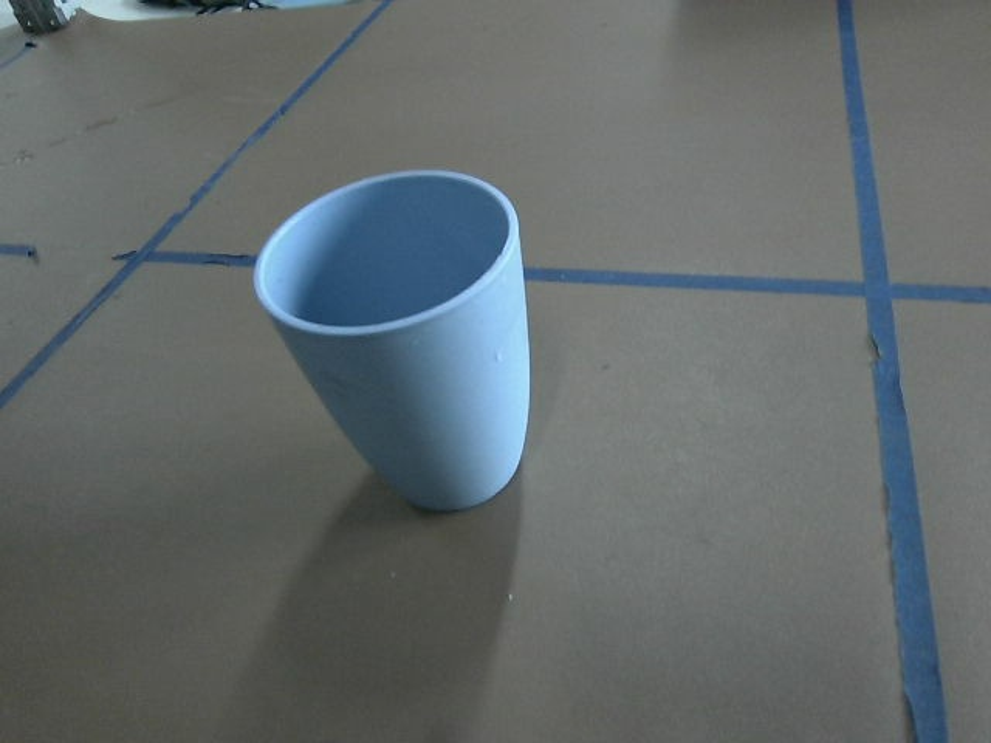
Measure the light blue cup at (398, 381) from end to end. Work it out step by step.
Actual span ≈ 11.5 cm
Opposite edges: (378, 177), (411, 502)
Apparent span = √((411 − 378)² + (502 − 177)²) = 327 px
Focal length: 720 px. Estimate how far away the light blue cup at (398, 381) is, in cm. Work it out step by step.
Depth = focal length × actual span ÷ apparent span = 720 × 11.5 ÷ 327 = 25.3 cm
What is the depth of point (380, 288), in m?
0.262
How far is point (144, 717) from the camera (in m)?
0.232
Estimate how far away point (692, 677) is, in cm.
21.4
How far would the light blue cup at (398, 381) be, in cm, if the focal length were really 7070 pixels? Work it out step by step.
Depth = focal length × actual span ÷ apparent span = 7070 × 11.5 ÷ 327 = 248.6 cm
